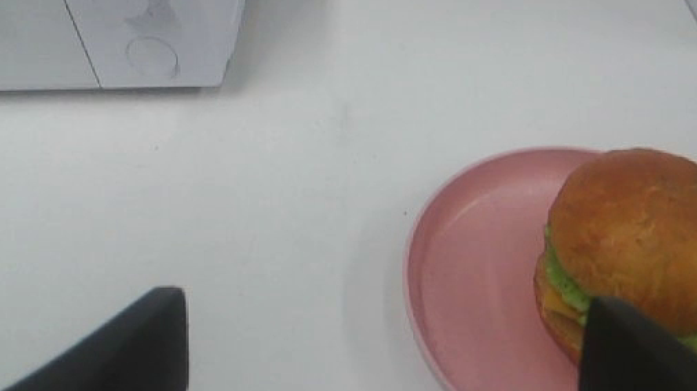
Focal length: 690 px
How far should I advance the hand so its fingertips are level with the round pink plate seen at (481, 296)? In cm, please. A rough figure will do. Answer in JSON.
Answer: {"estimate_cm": 25}
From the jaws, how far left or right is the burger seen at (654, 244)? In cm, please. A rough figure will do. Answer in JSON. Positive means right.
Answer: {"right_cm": 12}
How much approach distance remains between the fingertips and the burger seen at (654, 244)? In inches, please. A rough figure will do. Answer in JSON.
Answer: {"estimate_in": 7}
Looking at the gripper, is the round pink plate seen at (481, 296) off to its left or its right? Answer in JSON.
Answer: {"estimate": "right"}
